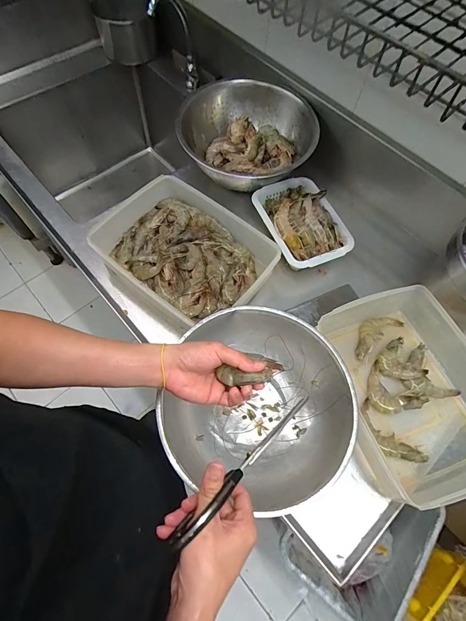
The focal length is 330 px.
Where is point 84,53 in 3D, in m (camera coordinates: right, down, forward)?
(-0.492, -0.854, 1.091)

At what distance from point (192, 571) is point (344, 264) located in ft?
2.201

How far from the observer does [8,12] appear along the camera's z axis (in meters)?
0.914

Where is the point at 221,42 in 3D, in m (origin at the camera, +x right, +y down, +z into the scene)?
(-0.032, -0.755, 0.923)

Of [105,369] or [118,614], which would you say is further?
[105,369]

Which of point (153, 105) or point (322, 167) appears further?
point (153, 105)

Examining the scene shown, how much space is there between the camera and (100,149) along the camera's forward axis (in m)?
1.286

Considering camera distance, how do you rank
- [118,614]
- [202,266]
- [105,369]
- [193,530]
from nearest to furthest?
1. [118,614]
2. [193,530]
3. [105,369]
4. [202,266]

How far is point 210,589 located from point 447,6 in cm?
79.7

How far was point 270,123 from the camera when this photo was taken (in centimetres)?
88.4

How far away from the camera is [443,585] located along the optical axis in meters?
0.939

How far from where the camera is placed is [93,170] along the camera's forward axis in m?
1.313

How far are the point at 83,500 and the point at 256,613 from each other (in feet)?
4.191

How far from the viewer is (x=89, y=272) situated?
73.9 cm

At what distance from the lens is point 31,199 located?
822mm

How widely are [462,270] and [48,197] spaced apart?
0.932m

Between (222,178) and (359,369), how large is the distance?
20.52 inches

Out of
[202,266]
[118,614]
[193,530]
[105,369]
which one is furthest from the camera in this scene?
[202,266]

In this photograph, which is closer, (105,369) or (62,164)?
(105,369)

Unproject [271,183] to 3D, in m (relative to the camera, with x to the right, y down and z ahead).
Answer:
(0.092, -0.302, 0.782)

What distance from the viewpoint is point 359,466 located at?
0.582 metres

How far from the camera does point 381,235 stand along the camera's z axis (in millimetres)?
810

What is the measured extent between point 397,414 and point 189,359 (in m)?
0.437
